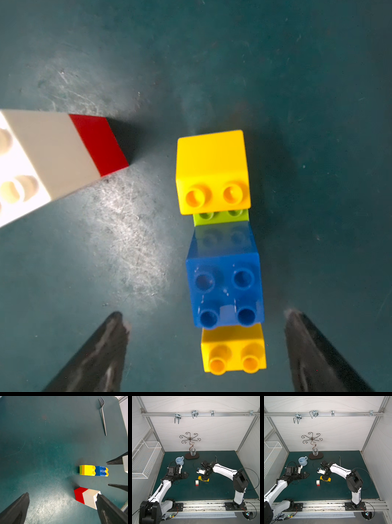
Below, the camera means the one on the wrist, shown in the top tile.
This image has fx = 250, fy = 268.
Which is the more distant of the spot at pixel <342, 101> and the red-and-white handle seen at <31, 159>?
the spot at pixel <342, 101>

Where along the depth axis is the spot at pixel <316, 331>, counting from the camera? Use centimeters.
8.8 cm

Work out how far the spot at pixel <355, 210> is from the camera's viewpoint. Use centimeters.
16.0 cm

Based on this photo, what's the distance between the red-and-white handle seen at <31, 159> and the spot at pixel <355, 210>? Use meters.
0.177 m

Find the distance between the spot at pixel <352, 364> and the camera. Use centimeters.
18.2 cm

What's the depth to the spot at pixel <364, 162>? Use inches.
6.1 in

